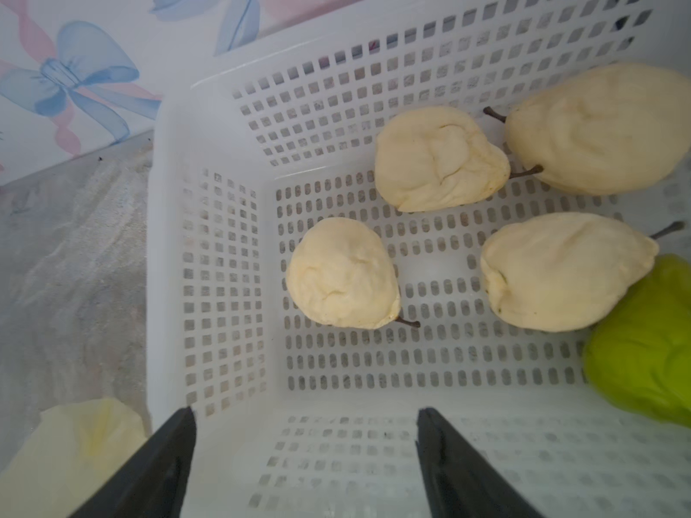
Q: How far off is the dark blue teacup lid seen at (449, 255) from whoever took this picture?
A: I don't see the dark blue teacup lid anywhere in the frame.
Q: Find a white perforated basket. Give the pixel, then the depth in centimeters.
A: (218, 269), 20.6 centimeters
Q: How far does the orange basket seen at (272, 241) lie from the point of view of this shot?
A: I don't see the orange basket anywhere in the frame.
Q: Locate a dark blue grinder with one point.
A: I'd need a view that shows the dark blue grinder, and this one doesn't.
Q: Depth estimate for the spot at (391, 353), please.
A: about 24.2 centimeters
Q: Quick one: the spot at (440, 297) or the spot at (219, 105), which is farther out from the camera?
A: the spot at (440, 297)
